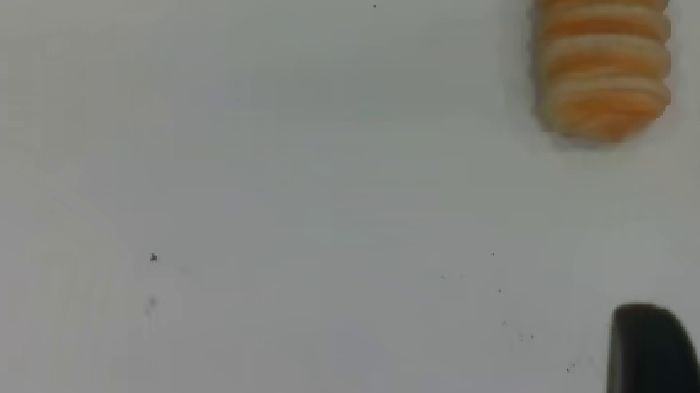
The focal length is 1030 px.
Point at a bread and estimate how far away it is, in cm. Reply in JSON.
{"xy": [603, 29], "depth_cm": 48.4}
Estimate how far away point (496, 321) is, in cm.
46.8
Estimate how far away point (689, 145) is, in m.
0.506
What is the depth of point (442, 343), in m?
0.463
